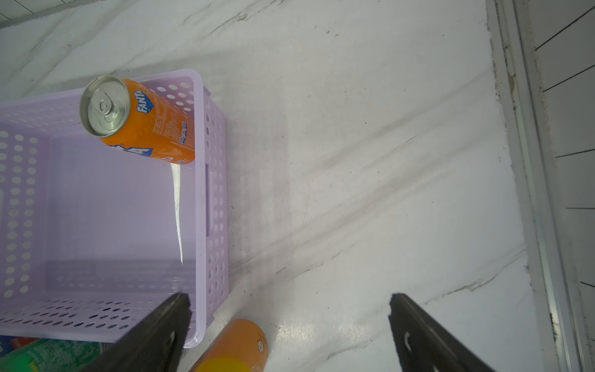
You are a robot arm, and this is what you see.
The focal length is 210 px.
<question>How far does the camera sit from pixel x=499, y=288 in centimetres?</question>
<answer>22.5 centimeters</answer>
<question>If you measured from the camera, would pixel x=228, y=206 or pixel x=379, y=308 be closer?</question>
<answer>Pixel x=379, y=308</answer>
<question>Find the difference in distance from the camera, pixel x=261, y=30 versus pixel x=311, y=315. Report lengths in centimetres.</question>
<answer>4.5 centimeters</answer>
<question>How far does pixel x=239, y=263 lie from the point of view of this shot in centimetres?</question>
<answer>27.4 centimeters</answer>
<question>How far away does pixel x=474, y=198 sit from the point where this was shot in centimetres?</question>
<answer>23.6 centimeters</answer>
